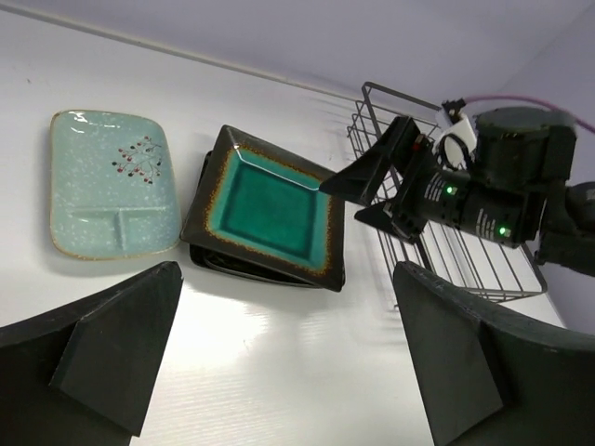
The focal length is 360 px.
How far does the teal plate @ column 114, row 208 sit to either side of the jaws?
8 inches left.

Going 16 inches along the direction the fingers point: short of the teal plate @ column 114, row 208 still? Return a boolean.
False

